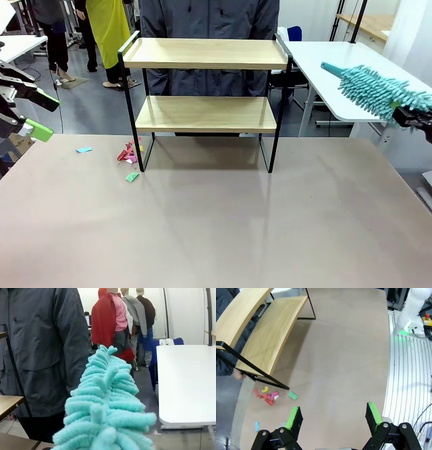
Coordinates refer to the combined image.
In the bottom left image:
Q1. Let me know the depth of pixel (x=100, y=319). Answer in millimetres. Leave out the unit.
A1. 2241

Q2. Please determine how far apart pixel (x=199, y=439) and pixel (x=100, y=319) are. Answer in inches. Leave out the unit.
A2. 70.4

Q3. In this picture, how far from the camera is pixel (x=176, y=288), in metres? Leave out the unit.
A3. 3.065

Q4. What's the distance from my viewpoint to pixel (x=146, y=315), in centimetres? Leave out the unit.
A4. 319.2

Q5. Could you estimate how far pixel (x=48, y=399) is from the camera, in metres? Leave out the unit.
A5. 0.662

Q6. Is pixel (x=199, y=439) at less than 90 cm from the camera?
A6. no

